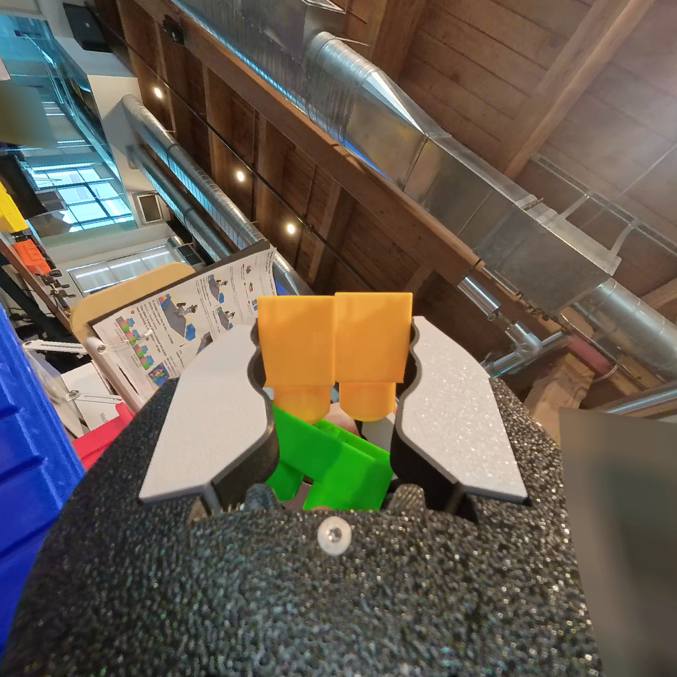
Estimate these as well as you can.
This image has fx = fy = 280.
depth order the spot at (38, 323) vs the green two-stud block near (329, 461) - farther: the spot at (38, 323)
depth order the stand near (190, 322) vs the blue bin wall near (25, 439) - farther: the stand
depth order the orange two-stud block near (328, 337) vs the spot at (507, 538) - farther: the orange two-stud block near (328, 337)
depth order the spot at (5, 562) vs the spot at (505, 152) - farther: the spot at (505, 152)
